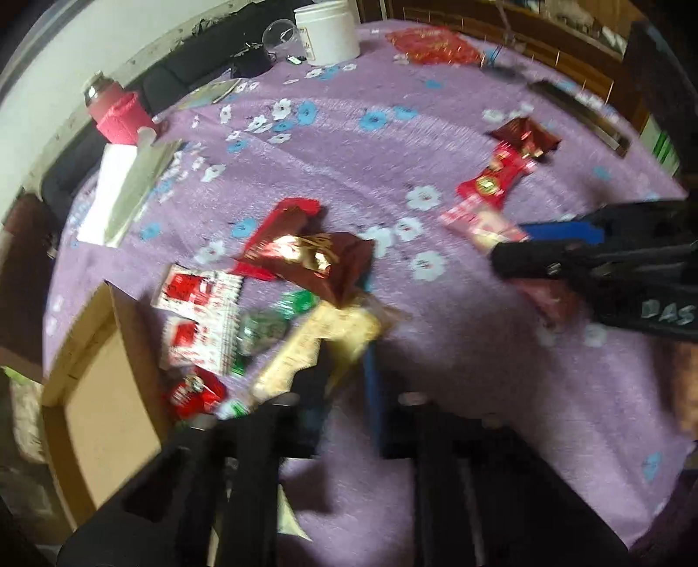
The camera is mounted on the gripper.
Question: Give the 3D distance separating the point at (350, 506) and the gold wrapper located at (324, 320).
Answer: 9.9 cm

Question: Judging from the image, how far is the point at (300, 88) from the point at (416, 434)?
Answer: 36.3 cm

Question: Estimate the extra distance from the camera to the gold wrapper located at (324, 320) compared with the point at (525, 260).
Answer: 3.1 cm

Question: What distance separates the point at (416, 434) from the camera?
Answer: 6.8 cm

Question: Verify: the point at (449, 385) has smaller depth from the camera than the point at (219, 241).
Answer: Yes

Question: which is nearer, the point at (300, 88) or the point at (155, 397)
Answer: The point at (155, 397)

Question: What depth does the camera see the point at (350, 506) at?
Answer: 10.1 cm

